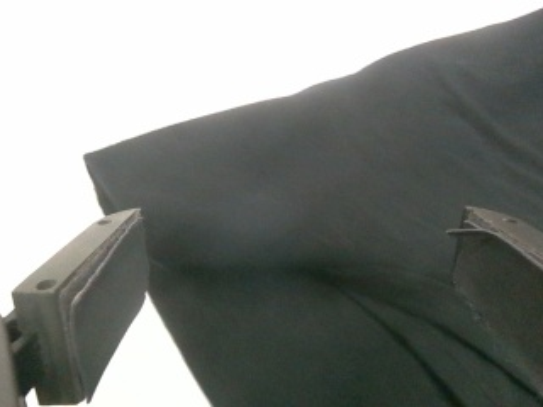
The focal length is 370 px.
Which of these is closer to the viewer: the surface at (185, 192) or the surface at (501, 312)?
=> the surface at (501, 312)
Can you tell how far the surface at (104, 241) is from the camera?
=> approx. 78 mm
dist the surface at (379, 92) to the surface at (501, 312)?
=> approx. 172 mm
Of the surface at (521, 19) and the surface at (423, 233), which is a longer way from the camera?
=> the surface at (521, 19)
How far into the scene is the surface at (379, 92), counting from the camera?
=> approx. 224 mm
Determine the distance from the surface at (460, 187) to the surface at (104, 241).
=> approx. 197 mm
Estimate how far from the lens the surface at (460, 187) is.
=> approx. 212 mm
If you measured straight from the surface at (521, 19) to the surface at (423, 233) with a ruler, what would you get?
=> approx. 236 mm
